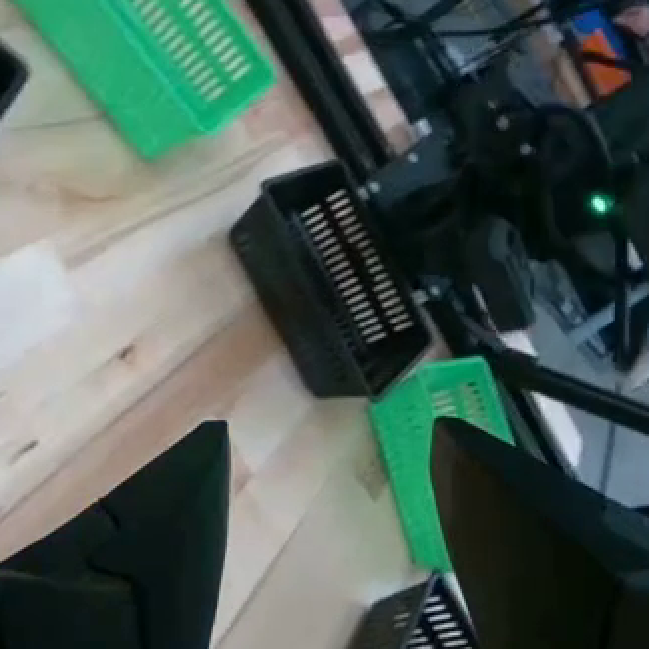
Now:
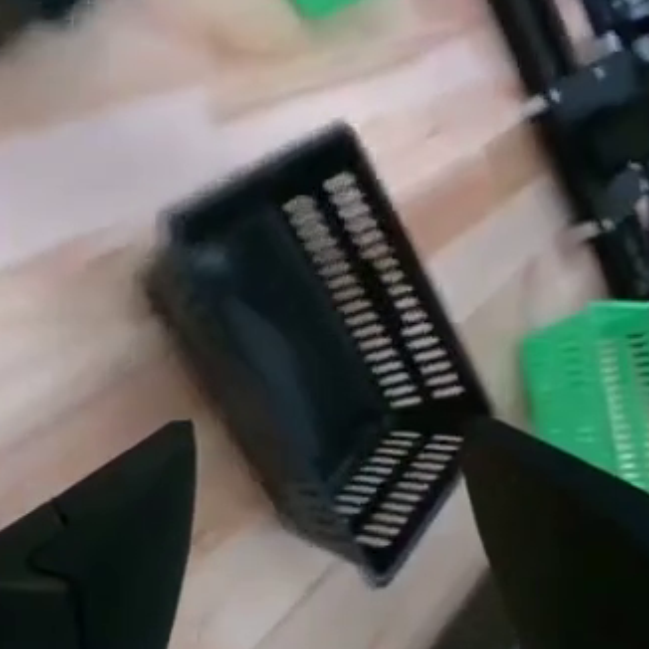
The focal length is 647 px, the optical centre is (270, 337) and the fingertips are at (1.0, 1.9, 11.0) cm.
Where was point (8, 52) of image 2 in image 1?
out of view
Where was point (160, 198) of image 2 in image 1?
[22, 342]
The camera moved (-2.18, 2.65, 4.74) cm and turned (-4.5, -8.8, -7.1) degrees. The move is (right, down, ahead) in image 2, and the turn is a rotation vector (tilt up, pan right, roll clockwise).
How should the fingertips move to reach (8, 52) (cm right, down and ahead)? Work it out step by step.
Match in image 1: out of view, so can't triangulate
Estimated depth ≈ 23.8 cm
Right of the camera = (x − centre x) × depth ÷ focal length = (8 − 270) × 23.8 ÷ 647 = -9.6 cm
Down from the camera = (y − centre y) × depth ÷ focal length = (52 − 337) × 23.8 ÷ 647 = -10.5 cm
Offset = (right, down, depth) − fingertips = (-9.6, -10.5, 23.8) − (1.0, 1.9, 11.0) = (-10.6, -12.4, 12.8) cm
Between the fingers? no
